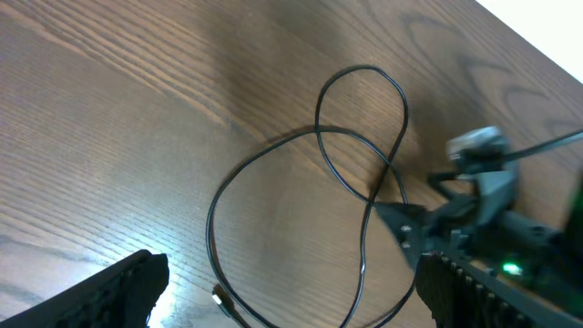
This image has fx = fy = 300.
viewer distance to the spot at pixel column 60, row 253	292 mm
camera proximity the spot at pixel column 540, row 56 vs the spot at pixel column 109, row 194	the spot at pixel column 109, row 194
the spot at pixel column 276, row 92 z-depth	359 mm
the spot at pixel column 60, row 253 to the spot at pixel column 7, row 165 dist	99 mm
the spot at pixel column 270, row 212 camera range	353 mm
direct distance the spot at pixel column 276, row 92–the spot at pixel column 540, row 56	462 mm
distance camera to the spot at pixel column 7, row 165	283 mm
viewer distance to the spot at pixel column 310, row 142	369 mm
